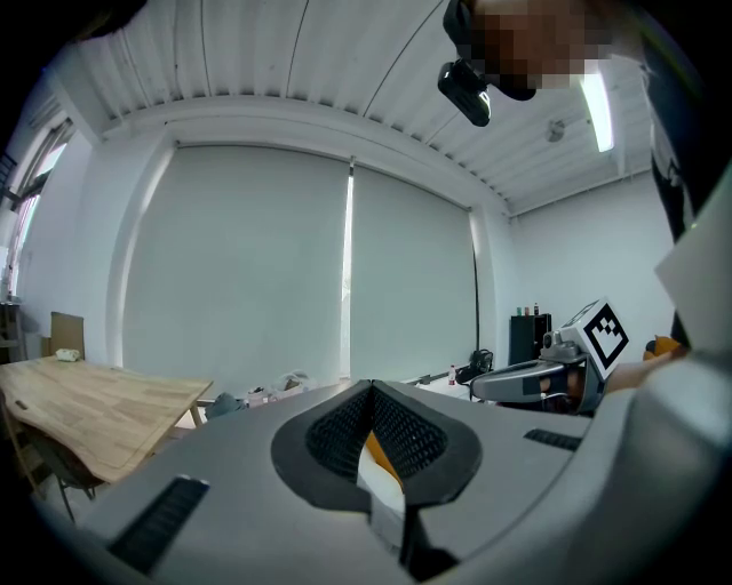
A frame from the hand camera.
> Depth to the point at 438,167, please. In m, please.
1.58 meters.
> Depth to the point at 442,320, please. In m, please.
1.68 meters.
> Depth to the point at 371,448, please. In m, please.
0.65 meters.
